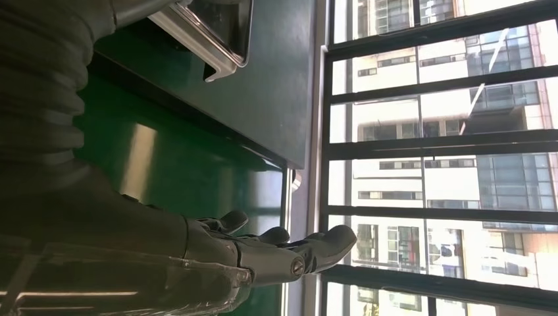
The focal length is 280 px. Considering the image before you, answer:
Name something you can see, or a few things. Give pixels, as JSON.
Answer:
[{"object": "belt", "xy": [164, 158]}]

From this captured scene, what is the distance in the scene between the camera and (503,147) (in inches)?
58.46

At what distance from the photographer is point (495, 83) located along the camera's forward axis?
4.992 ft

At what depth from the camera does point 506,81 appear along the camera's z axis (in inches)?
59.07

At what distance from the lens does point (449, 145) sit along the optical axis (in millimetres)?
1592

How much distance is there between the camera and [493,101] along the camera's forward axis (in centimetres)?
152.3

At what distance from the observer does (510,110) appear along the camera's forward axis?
1487mm

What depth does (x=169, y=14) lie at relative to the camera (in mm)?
216
